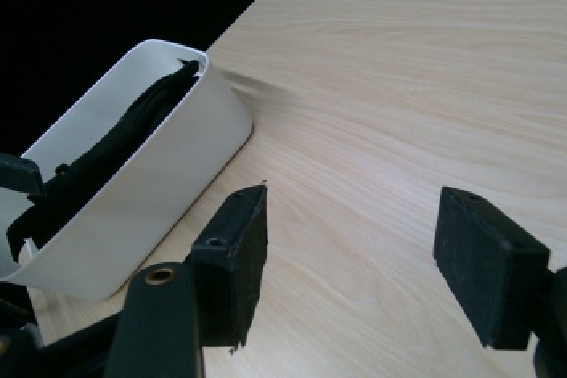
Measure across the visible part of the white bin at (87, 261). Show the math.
True size ~ 25.2 cm
Edges: (9, 283), (217, 74)
Apparent size = sqrt((217 - 9)**2 + (283 - 74)**2) = 295 px
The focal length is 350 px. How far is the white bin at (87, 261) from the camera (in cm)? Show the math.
Distance from the camera = focal length * true size / apparent size = 350 * 25.2 / 295 = 29.9 cm
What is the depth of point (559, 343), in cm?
6.1
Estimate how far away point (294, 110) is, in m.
0.398
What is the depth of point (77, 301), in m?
0.381
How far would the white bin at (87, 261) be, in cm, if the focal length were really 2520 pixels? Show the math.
Distance from the camera = focal length * true size / apparent size = 2520 * 25.2 / 295 = 215.3 cm
